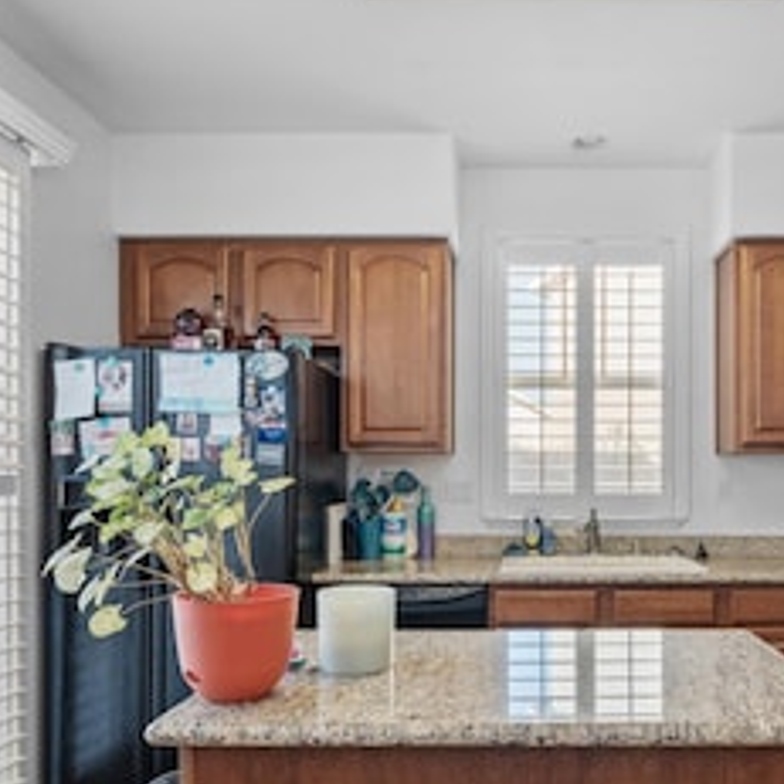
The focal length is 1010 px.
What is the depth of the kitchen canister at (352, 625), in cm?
173.3
